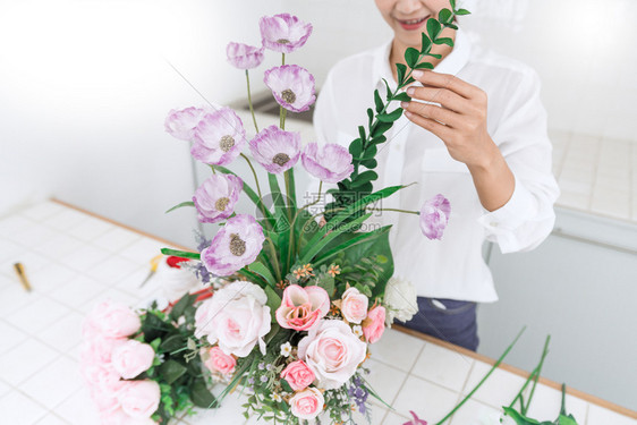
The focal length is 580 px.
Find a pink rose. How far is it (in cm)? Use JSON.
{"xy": [235, 319], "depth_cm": 73.0}
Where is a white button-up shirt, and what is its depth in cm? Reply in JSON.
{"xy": [446, 172], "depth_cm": 104.7}
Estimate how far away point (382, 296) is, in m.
0.815
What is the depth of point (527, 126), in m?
0.988
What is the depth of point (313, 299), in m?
0.742
